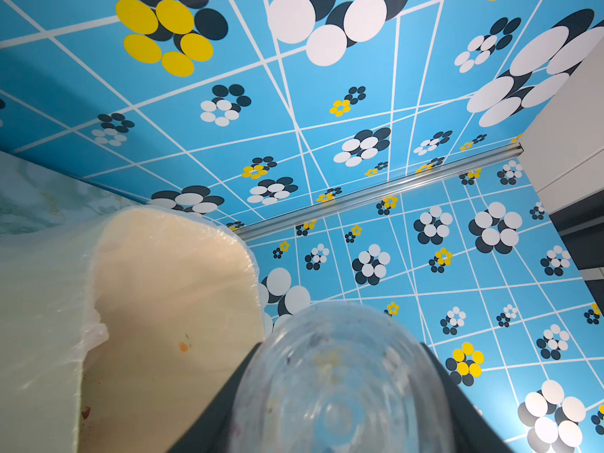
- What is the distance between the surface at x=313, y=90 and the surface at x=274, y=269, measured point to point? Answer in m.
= 0.553
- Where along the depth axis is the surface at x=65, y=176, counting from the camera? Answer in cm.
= 44.2
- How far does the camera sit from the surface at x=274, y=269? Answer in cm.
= 82.2
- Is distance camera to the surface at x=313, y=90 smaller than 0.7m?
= yes
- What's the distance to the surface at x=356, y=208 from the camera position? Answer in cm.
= 77.8
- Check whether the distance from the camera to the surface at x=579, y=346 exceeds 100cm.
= no
